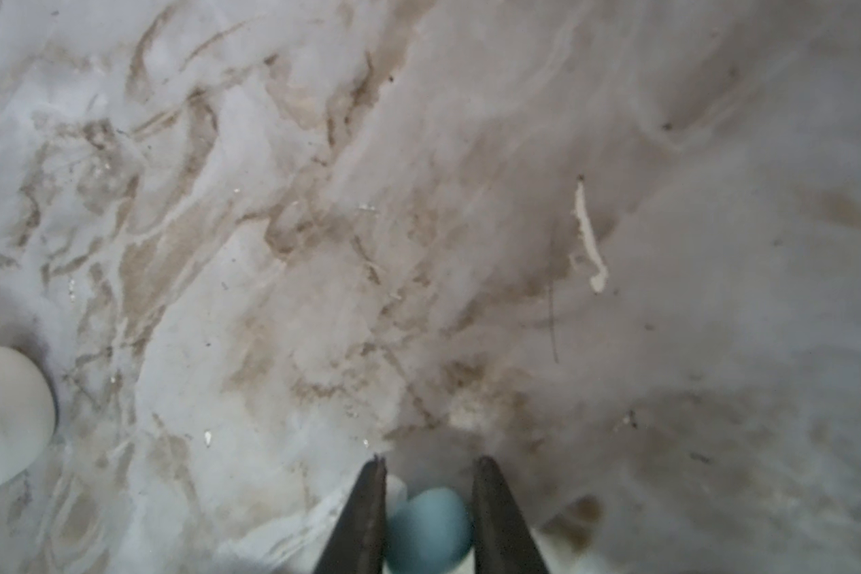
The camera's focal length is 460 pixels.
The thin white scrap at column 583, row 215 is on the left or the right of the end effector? right
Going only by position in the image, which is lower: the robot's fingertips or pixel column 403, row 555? pixel column 403, row 555
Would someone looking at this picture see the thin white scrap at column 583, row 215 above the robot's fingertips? yes
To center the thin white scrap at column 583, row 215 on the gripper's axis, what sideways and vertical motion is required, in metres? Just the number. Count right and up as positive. [0.027, 0.053]
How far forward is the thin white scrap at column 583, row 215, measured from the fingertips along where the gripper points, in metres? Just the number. 0.012
